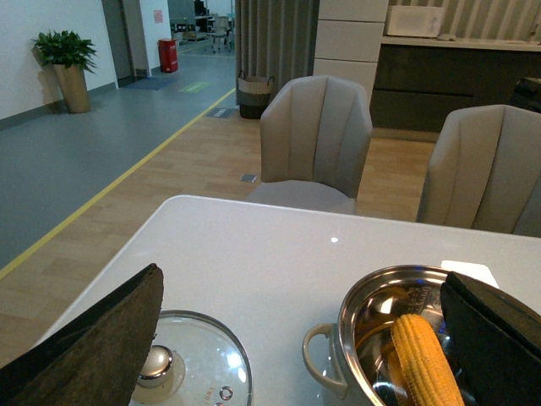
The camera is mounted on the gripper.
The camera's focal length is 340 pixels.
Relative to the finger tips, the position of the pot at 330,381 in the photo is lower.
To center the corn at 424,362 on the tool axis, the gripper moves 14.4cm to the right and 22.8cm down.
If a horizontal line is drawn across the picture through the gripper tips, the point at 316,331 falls below it.
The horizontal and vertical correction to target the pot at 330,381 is 5.2cm to the right and 24.9cm down.
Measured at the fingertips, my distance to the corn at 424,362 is 30.1cm.
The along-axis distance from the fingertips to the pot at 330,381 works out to 12.7cm.
